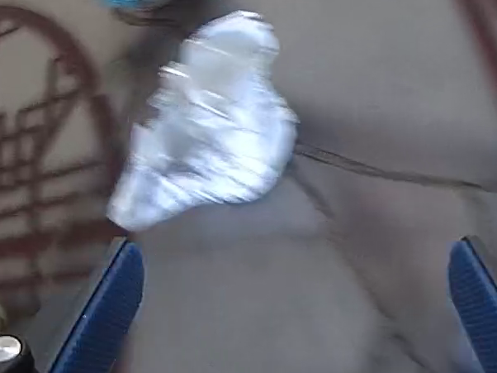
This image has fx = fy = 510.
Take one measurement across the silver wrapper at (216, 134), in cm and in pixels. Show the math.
True span ≈ 6.2 cm
Endpoints: (150, 103), (284, 166)
Apparent span = √((284 - 150)² + (166 - 103)²) = 148 px
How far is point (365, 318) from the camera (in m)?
0.19
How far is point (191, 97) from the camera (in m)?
0.20
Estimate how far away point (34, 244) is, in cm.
24.0
